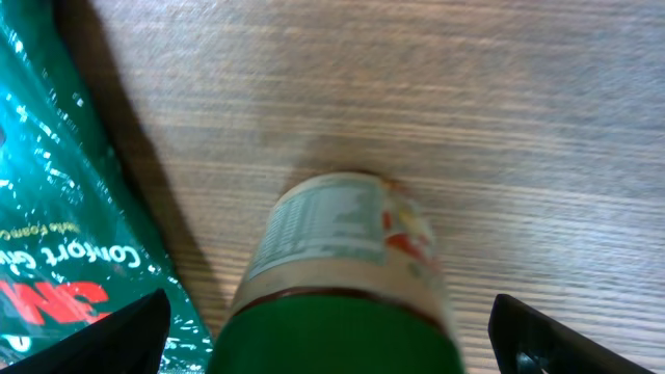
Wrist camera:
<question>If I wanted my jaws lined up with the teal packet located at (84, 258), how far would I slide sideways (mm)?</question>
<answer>105 millimeters left</answer>
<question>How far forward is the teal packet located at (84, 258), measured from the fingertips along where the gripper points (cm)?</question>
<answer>4.5 centimeters</answer>
